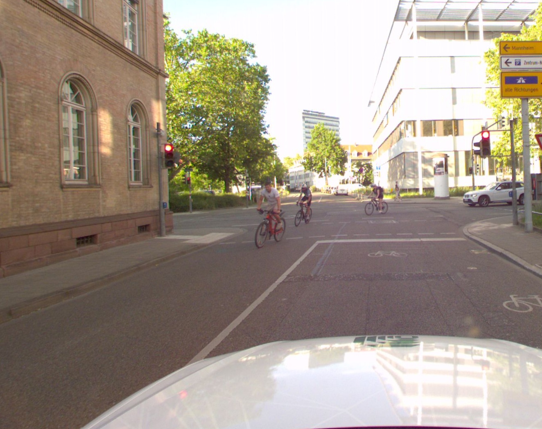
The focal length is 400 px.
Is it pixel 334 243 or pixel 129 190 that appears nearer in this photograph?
pixel 334 243

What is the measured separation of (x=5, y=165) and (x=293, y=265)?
601cm

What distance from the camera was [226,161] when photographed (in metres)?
46.3

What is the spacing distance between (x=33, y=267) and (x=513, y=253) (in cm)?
1010

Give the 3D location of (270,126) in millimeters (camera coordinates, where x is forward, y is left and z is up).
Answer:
(46023, -332, 9842)

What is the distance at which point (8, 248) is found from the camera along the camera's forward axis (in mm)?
9509

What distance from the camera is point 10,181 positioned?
9654mm

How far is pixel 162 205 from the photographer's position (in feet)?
51.0

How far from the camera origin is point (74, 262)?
1078 cm

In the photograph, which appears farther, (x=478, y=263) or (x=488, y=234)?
(x=488, y=234)

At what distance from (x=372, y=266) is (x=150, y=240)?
29.6 feet

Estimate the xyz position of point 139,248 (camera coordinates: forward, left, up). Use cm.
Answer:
(1252, 336, -89)

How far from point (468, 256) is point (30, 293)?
788cm

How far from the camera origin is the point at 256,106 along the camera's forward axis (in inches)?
1376

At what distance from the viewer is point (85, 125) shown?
12.3 metres

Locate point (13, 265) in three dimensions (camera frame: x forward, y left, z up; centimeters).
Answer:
(956, 474, -92)

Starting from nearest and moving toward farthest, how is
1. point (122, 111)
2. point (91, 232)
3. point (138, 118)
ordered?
point (91, 232), point (122, 111), point (138, 118)

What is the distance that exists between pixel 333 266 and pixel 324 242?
3.35m

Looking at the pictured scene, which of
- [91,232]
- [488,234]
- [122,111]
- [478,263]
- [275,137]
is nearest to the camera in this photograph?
[478,263]

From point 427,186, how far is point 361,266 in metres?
40.1

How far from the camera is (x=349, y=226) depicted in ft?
48.3

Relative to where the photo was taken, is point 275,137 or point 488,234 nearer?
point 488,234

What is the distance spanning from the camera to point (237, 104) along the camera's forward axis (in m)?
34.5
